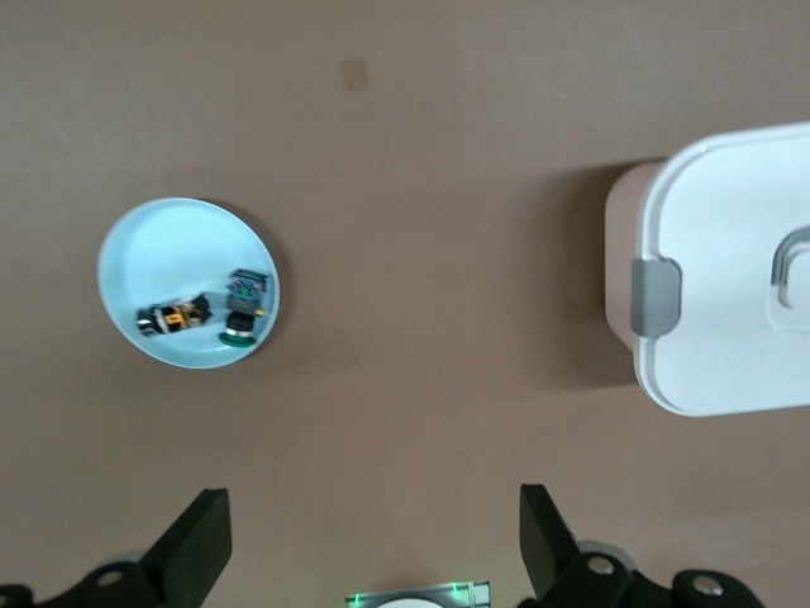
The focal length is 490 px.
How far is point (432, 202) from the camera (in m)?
0.51
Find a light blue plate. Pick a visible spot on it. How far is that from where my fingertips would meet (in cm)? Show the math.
Where the fingertips would meet: at (378, 494), depth ≈ 16.4 cm
Light blue plate: at (175, 247), depth ≈ 51.3 cm
Forward = object depth − fingertip depth = 51.3 − 16.4 = 34.9 cm
Right of the fingertips ≈ -23.6 cm
Down from the fingertips ≈ -12.7 cm
Distance = √(forward² + right² + down²) = √(34.9² + (-23.6)² + (-12.7)²) = 44.0 cm
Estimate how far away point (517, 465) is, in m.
0.61
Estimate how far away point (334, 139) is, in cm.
48.8
